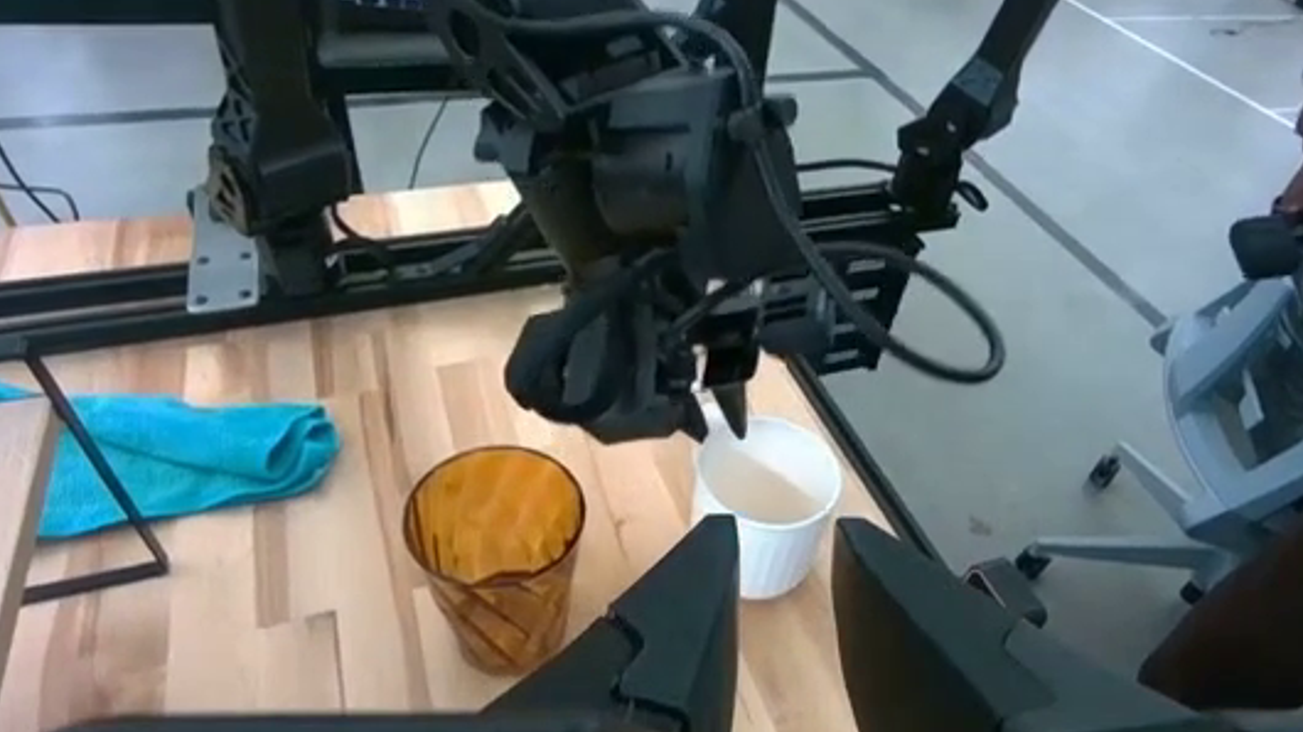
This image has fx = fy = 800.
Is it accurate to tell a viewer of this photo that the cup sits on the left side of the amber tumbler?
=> no
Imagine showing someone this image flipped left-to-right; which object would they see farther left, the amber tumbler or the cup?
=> the cup
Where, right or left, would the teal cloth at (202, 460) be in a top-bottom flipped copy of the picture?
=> left
